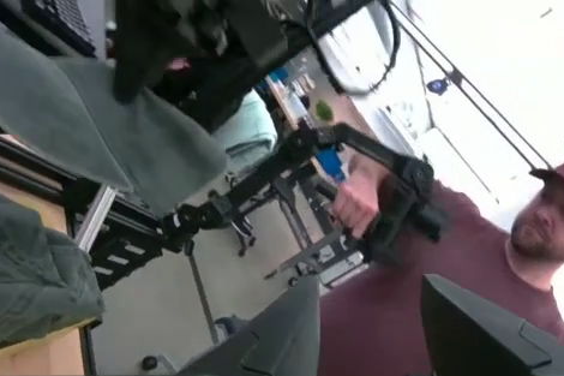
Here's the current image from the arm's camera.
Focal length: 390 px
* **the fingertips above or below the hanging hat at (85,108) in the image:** below
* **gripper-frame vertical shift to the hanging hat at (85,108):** up 0.035 metres
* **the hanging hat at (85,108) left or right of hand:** left
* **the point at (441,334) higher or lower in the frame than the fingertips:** lower
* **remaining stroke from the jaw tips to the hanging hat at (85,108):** 0.202 metres
